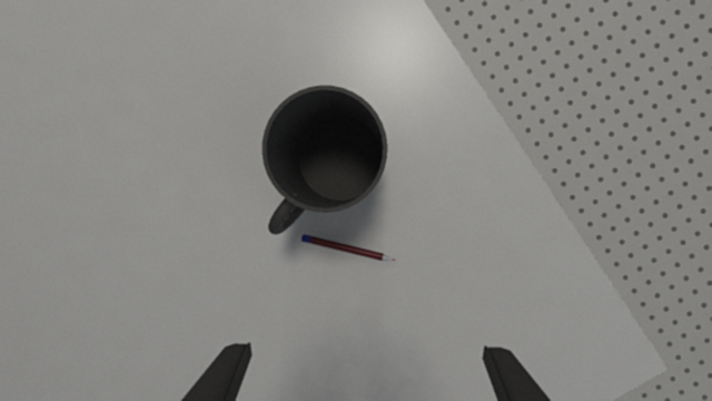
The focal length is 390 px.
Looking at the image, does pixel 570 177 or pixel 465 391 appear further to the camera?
pixel 570 177

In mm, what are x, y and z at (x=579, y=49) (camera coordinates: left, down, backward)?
(-576, -390, -999)

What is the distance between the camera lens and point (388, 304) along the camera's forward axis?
14.57 inches

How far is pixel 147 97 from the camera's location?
1.229ft

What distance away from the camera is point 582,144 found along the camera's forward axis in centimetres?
100.9

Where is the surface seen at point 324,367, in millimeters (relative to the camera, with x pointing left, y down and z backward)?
(31, 162, -377)

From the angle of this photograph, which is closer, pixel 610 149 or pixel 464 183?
pixel 464 183

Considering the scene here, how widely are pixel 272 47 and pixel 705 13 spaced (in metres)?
1.186

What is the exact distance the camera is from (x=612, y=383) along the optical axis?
14.20 inches

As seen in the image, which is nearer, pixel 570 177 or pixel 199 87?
pixel 199 87

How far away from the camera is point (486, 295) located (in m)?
0.364

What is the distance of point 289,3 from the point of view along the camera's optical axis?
0.362 metres

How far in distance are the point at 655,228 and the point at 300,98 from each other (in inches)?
43.99

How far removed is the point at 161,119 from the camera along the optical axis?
1.230 ft

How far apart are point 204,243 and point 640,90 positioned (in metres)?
1.122

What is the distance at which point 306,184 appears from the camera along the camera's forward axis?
358mm

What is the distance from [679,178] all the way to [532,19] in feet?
1.837
